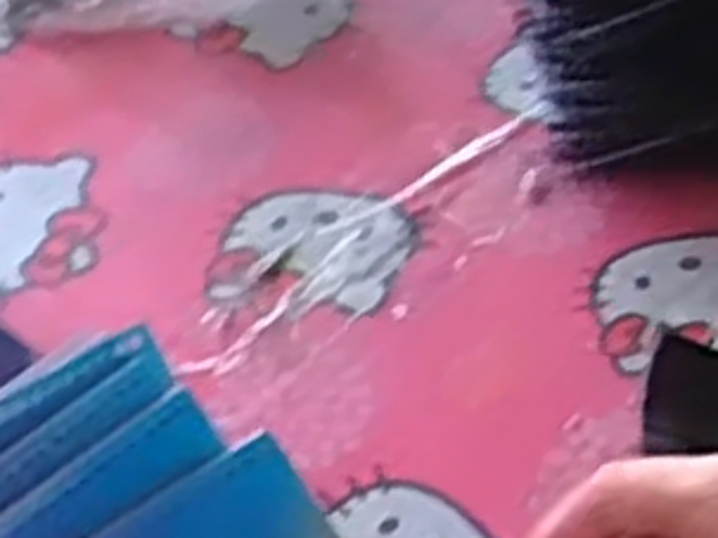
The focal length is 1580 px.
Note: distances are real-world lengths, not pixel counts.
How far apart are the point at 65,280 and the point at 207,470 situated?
0.19 meters

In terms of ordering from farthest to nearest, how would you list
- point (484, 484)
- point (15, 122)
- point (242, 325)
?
point (15, 122) → point (242, 325) → point (484, 484)

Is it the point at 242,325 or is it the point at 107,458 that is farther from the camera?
the point at 242,325

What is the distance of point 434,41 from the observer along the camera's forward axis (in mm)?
753

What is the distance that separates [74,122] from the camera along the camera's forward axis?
2.398ft

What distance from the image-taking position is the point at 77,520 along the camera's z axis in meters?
0.49

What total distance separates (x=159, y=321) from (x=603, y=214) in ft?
0.62

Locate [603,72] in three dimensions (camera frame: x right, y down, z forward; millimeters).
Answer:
(105, -85, 677)

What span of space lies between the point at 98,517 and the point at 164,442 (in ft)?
0.10

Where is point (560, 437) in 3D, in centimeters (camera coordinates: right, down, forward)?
(7.4, 6.2, 58.0)

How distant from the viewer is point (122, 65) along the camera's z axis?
0.76 meters

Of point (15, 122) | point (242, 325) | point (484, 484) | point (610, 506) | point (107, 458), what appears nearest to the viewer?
point (610, 506)

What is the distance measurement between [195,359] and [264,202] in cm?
8.9

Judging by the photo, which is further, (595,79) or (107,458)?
(595,79)

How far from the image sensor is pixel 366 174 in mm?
693

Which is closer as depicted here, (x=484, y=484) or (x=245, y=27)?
(x=484, y=484)

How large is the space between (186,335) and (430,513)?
0.13 m

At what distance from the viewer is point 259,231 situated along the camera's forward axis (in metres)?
0.67

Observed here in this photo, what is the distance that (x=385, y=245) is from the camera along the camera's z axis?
65.5cm

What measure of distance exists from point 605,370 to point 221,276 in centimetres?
16.5

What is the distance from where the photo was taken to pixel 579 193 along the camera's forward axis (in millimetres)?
662

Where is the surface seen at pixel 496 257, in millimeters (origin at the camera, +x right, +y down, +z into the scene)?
(57, -5, 652)

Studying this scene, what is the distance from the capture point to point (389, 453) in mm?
583
